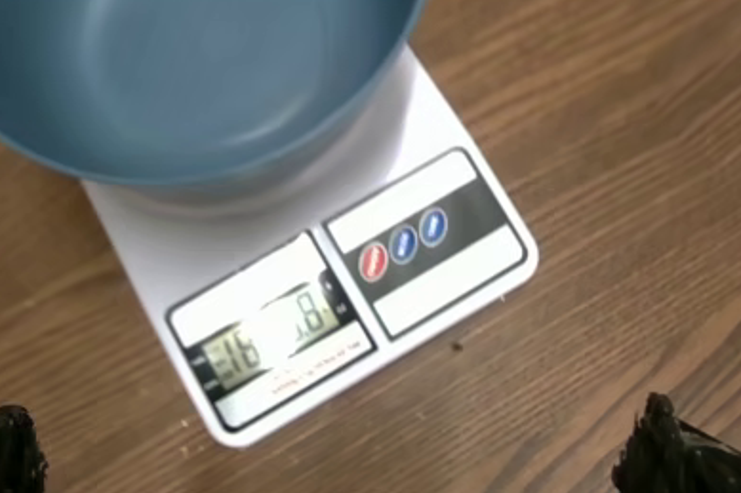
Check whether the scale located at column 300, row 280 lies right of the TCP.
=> No
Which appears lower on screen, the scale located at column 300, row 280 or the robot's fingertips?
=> The robot's fingertips
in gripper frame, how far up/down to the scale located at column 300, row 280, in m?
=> 0.060 down
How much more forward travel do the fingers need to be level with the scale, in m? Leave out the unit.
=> 0.146
